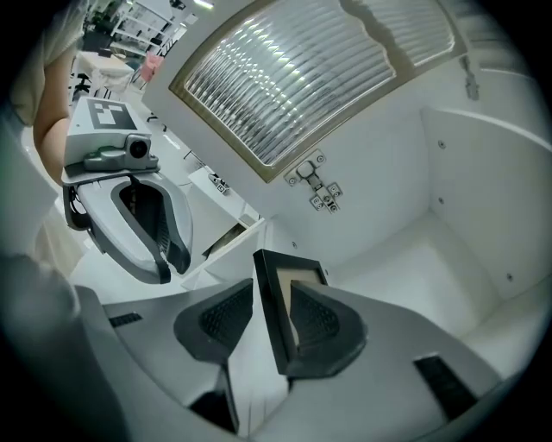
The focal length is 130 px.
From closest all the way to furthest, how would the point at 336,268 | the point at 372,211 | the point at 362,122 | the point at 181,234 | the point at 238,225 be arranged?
the point at 181,234
the point at 362,122
the point at 372,211
the point at 336,268
the point at 238,225

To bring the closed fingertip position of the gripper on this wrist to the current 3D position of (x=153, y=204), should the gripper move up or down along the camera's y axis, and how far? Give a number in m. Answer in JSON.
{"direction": "up", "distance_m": 0.067}

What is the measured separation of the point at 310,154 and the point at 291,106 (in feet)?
0.218

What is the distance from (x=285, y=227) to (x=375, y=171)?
0.577 ft

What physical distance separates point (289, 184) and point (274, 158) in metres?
0.042

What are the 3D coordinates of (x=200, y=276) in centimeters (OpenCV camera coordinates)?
(-20.0, 15.6, 30.4)

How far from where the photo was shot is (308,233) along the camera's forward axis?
243 mm

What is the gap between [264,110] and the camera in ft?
0.441

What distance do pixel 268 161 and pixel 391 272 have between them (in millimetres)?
329

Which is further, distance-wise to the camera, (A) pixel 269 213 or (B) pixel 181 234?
(A) pixel 269 213

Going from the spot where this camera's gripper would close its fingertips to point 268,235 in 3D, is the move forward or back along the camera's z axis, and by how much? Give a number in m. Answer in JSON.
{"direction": "forward", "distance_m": 0.082}

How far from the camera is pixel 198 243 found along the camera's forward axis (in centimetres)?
122.2

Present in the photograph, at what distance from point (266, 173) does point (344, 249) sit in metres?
0.243

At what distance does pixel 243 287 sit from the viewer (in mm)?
95

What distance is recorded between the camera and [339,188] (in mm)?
187

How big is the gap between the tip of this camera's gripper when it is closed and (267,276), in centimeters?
1.5

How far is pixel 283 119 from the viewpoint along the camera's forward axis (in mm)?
140

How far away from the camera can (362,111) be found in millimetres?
119

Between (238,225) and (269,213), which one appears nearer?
(269,213)

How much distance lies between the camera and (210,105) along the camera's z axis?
5.01 inches

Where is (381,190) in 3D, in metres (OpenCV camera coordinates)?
(0.183, -0.048, 0.185)

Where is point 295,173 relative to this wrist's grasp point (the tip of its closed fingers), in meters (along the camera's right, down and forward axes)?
(0.035, -0.115, 0.068)

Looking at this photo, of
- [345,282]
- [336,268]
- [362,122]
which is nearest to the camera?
[362,122]

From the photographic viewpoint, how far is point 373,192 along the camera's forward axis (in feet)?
0.617

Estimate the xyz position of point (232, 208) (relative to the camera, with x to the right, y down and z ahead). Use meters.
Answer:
(-0.346, -0.080, 1.024)

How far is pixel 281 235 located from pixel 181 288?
49.4cm

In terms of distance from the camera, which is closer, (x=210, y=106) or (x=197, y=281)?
(x=210, y=106)
